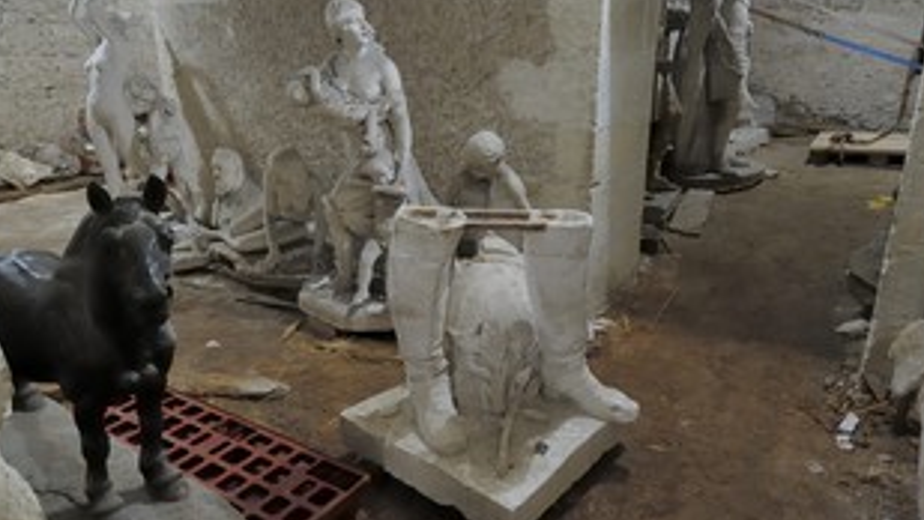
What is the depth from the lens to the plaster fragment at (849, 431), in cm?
225.1
